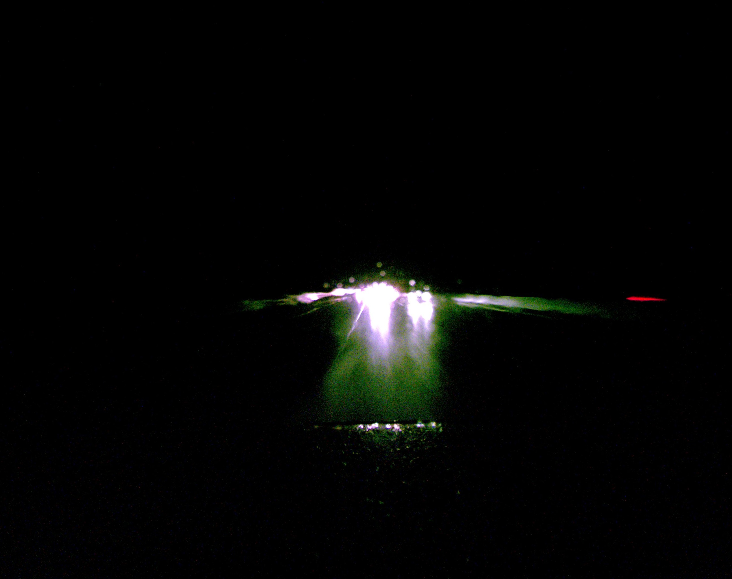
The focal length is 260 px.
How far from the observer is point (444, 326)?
1080 centimetres

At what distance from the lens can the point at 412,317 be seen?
47.6ft

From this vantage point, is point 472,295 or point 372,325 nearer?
point 372,325

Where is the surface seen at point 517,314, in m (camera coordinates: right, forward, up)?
(8.28, 14.19, -1.21)

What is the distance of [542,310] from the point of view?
1237 centimetres

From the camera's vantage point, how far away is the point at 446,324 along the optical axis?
37.8 ft

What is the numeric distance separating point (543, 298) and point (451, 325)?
241 inches

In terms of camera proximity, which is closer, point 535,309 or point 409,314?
point 535,309

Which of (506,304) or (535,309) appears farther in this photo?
(506,304)

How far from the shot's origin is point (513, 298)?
14961 mm

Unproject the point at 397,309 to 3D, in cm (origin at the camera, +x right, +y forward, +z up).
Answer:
(233, 2007, -133)

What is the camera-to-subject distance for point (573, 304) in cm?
1049

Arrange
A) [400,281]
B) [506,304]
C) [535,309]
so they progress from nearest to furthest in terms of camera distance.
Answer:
[400,281], [535,309], [506,304]

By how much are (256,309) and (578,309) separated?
707 inches

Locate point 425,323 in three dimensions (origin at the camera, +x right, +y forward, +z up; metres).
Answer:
(2.75, 12.15, -1.45)

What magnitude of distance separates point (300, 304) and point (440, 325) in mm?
20775

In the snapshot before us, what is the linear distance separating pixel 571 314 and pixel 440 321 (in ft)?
17.1

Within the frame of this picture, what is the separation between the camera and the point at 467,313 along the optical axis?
15.1 m

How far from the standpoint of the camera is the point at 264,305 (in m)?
19.3

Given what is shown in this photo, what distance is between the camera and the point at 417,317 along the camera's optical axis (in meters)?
14.5

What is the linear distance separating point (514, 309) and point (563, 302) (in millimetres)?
3709

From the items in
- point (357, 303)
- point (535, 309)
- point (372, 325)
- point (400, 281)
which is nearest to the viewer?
point (400, 281)

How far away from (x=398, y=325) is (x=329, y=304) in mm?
18284
